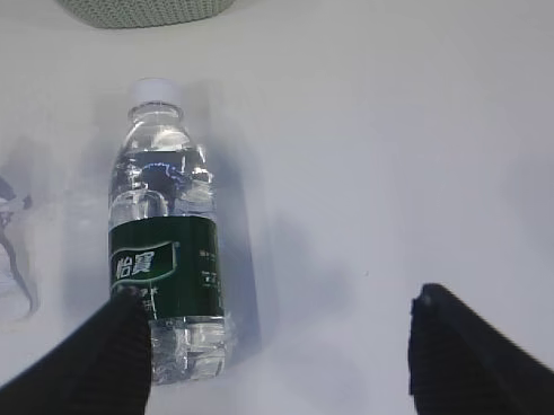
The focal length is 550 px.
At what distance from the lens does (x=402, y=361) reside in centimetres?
32.1

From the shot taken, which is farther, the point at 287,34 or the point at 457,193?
the point at 287,34

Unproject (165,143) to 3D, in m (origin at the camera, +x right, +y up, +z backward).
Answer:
(-0.065, 0.037, -0.323)

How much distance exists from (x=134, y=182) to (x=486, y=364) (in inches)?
9.82

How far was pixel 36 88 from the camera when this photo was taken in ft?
1.263

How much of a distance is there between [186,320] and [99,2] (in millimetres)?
212

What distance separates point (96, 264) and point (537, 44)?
12.95 inches

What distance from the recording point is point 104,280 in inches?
13.47

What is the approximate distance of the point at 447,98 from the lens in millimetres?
371

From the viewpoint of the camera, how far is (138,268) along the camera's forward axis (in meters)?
0.285

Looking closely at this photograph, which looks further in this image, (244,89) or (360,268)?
(244,89)

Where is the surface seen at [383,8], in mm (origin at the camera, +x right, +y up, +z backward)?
(76, 144, -395)

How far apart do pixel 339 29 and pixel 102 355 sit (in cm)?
34.3

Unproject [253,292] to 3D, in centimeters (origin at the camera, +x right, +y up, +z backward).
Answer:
(-1.4, -5.1, -33.6)

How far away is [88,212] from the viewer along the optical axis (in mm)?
356

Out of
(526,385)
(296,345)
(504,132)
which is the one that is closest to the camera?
(526,385)

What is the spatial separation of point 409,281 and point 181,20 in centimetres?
23.6

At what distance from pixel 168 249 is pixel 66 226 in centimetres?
10.2

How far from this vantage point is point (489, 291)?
33.1 centimetres

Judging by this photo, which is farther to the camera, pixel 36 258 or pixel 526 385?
pixel 36 258

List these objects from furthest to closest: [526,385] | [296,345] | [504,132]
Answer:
[504,132], [296,345], [526,385]

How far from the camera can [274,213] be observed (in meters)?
0.351

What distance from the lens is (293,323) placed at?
330 mm
